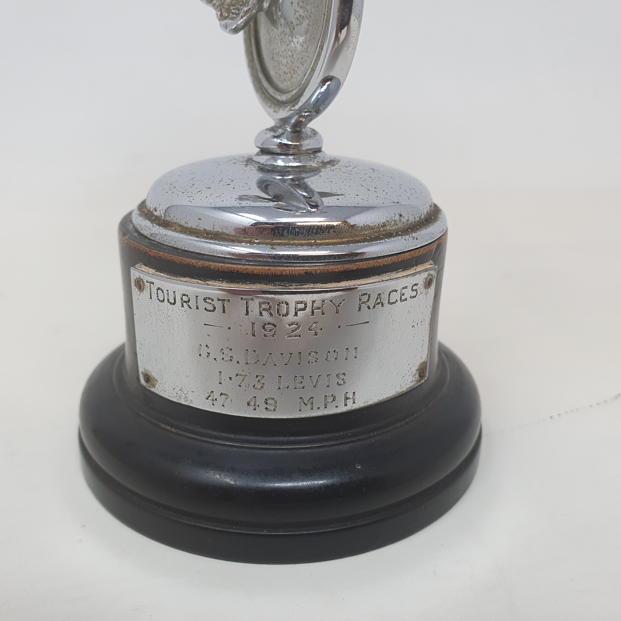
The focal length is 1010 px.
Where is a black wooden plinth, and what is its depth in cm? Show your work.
Pixel: (279, 469)
Endpoints: (86, 469), (474, 466)
Size in pixels = sqrt((474 - 86)^2 + (469 - 466)^2) = 388 px
Physical size: about 9.9 cm
Distance from the camera = focal length * physical size / size in pixels = 1010 * 9.9 / 388 = 25.8 cm
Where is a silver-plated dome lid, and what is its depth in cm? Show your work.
Pixel: (289, 210)
Endpoints: (137, 207), (443, 215)
Size in pixels = sqrt((443 - 137)^2 + (215 - 207)^2) = 306 px
Physical size: about 7.5 cm
Distance from the camera = focal length * physical size / size in pixels = 1010 * 7.5 / 306 = 24.8 cm
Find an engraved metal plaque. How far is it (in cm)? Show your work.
Pixel: (283, 343)
Endpoints: (136, 345), (427, 340)
Size in pixels = sqrt((427 - 136)^2 + (345 - 340)^2) = 291 px
Physical size: about 7.3 cm
Distance from the camera = focal length * physical size / size in pixels = 1010 * 7.3 / 291 = 25.3 cm
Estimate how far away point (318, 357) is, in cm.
25.0
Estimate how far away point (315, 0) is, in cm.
25.2
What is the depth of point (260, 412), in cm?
25.4
